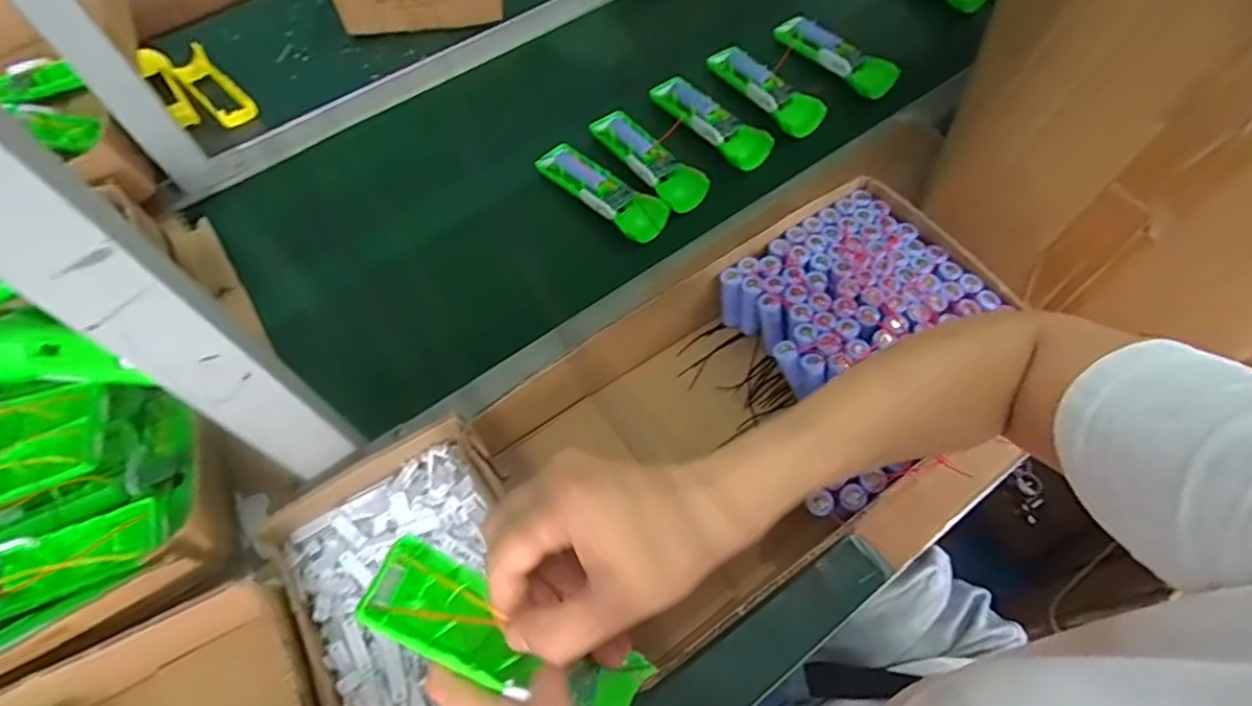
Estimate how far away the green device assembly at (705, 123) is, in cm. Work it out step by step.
Edges: (655, 86), (765, 160)
Physical size: about 14.8 cm
Apparent size = sqrt((765 - 655)^2 + (160 - 86)^2) = 133 px
Focal length: about 620 px
Distance from the camera = focal length * physical size / apparent size = 620 * 14.8 / 133 = 69.0 cm
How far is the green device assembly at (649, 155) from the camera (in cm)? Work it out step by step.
Edges: (604, 116), (700, 205)
Physical size: about 14.1 cm
Apparent size = sqrt((700 - 604)^2 + (205 - 116)^2) = 131 px
Distance from the camera = focal length * physical size / apparent size = 620 * 14.1 / 131 = 66.7 cm
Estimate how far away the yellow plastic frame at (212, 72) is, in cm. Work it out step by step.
Edges: (190, 45), (258, 116)
Physical size: about 12.4 cm
Apparent size = sqrt((258 - 190)^2 + (116 - 45)^2) = 98 px
Distance from the camera = focal length * physical size / apparent size = 620 * 12.4 / 98 = 78.4 cm
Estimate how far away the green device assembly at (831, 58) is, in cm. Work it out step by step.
Edges: (776, 27), (892, 87)
Physical size: about 15.5 cm
Apparent size = sqrt((892 - 776)^2 + (87 - 27)^2) = 131 px
Distance from the camera = focal length * physical size / apparent size = 620 * 15.5 / 131 = 73.4 cm
